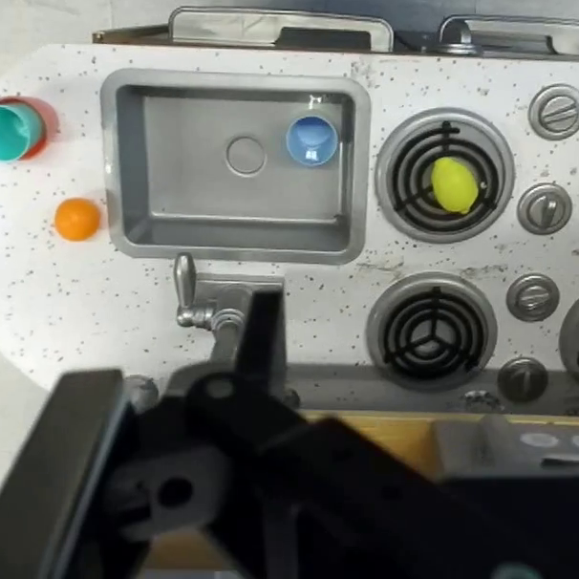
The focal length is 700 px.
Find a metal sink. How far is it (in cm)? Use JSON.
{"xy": [182, 168], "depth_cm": 72.6}
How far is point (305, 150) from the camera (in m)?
0.658
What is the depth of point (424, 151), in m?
0.654
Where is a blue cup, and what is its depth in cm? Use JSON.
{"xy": [311, 140], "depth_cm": 65.3}
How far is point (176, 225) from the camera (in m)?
0.723
